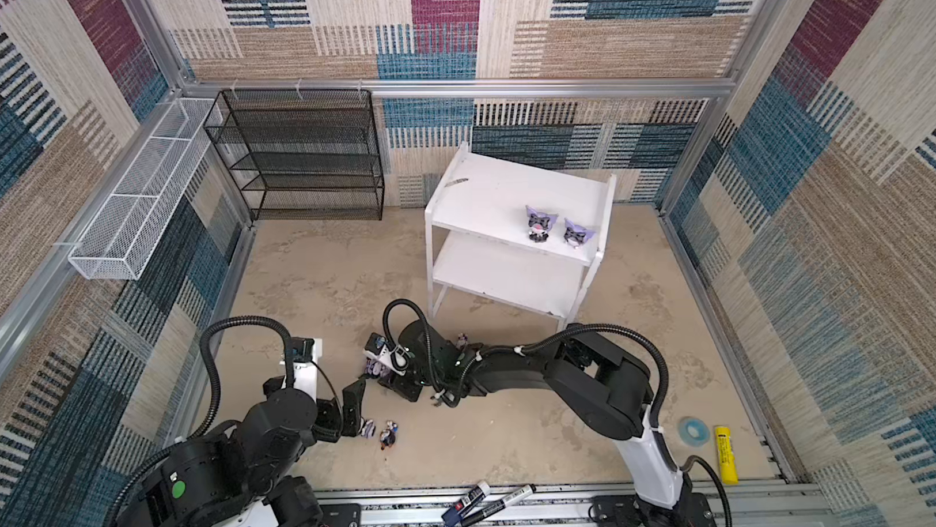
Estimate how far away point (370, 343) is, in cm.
81.2
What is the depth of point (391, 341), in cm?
80.8
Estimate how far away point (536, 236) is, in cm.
70.7
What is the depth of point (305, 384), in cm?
58.5
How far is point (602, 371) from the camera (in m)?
0.563
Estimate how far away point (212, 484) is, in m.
0.447
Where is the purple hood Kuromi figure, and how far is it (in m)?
(574, 235), 0.680 m
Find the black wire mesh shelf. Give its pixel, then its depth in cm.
(295, 161), 114.0 cm
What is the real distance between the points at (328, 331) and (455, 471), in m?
0.411
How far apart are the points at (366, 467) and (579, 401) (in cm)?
47.4
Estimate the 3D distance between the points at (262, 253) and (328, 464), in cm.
57.0
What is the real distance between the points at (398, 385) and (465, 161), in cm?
44.4
